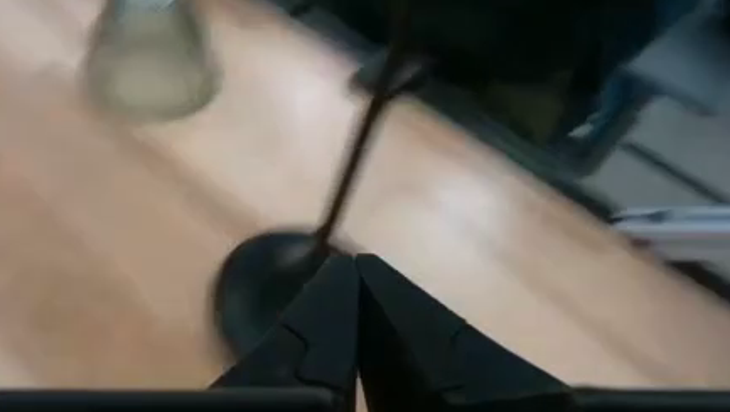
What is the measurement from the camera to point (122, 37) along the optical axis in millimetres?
256

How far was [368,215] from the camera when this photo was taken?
27.7 centimetres

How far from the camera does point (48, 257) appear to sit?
0.21 meters

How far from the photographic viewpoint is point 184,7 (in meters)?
0.27

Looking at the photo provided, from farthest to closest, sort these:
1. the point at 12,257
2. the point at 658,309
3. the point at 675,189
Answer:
the point at 675,189
the point at 658,309
the point at 12,257

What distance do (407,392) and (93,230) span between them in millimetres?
200

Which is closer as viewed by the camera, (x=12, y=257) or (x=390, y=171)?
(x=12, y=257)

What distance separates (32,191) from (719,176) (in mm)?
405

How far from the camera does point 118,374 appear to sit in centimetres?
19.5

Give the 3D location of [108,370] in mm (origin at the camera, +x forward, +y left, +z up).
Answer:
(194, 95, -61)

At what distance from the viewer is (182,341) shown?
20.9 centimetres

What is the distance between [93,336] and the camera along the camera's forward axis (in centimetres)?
20.0

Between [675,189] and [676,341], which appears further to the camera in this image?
[675,189]

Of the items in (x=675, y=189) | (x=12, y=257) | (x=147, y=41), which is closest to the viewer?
(x=12, y=257)

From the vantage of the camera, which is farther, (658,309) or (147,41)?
(658,309)

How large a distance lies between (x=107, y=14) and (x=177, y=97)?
53mm

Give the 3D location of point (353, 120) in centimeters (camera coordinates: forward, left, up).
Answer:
(31.9, 0.8, 5.0)

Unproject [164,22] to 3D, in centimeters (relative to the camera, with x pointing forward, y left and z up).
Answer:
(25.8, 9.9, 9.1)

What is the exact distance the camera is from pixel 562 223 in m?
0.31

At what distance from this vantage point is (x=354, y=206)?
0.28 metres

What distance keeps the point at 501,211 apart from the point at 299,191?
0.364ft

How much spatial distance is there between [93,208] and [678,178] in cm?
34.7

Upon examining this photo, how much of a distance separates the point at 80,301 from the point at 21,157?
0.08 m
